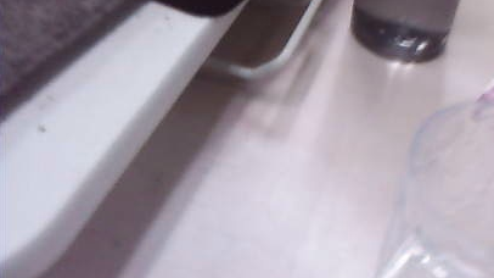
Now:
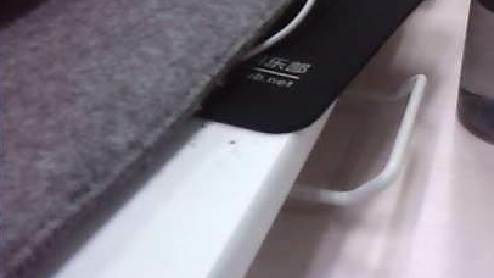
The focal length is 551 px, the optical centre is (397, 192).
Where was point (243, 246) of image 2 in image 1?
[172, 87]
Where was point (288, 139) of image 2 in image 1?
[208, 21]
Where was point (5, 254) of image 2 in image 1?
[17, 65]
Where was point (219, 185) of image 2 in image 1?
[157, 46]
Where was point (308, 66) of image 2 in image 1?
out of view
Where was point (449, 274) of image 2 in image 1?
[320, 138]
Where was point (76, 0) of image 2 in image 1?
out of view
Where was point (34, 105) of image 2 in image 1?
out of view
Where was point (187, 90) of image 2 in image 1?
out of view
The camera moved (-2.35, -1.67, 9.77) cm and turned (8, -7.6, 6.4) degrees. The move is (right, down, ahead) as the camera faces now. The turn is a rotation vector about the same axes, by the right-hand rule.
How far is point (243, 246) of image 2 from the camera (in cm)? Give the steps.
Same point in image 1: (172, 87)
Lens distortion: small
With the camera's turn undone = (172, 87) rotated by (-8, 7.6, -6.4) degrees = (250, 188)
Parallax in y = 188 - 246 = -58 px
Pixels from centre = 188 - 192 = -4 px
Depth = (focal length × move down - pixels from centre × move ahead) / parallax = (551 × (-1.67) - (-4) × 9.77) / (-58) = (-920.17 - (-39.08)) / (-58) = -881.09 / (-58) = 15.2 cm
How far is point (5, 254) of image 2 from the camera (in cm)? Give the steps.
Same point in image 1: (17, 65)
Lens distortion: small
With the camera's turn undone = (17, 65) rotated by (-8, 7.6, -6.4) degrees = (115, 186)
Parallax in x = 115 - 5 = 110 px
Pixels from centre = 115 - 397 = -282 px
Depth = (focal length × move right - pixels from centre × move ahead) / parallax = (551 × (-2.35) - (-282) × 9.77) / 110 = (-1294.85 - (-2755.14)) / 110 = 1460.29 / 110 = 13.3 cm
